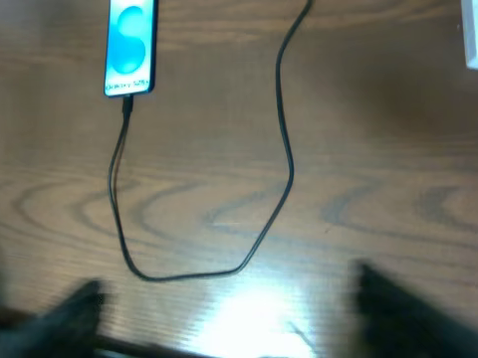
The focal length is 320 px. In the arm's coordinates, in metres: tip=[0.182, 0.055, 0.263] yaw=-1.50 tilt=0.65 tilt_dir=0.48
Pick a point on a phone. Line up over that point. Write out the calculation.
Phone: at (130, 59)
Spot straight below the gripper: (291, 248)
Error right in the image ≈ -0.203 m
Error up in the image ≈ 0.247 m
Image right, in the arm's axes = (cos(yaw), sin(yaw)) = (cos(-1.50), sin(-1.50)) = (0.071, -0.997)
Image up, in the arm's axes = (-sin(yaw), cos(yaw)) = (0.997, 0.071)
Move = error right × image right + error up × image up = -0.203 × (0.071, -0.997) + 0.247 × (0.997, 0.071) = (0.232, 0.220) m
Goal = tip + move = (0.182, 0.055) + (0.232, 0.220) = (0.414, 0.275) m
Length of the move = √(0.232² + 0.220²) = 0.320 m
Lined up already (within 0.02 m)? 0.320 ≥ 0.02, so no
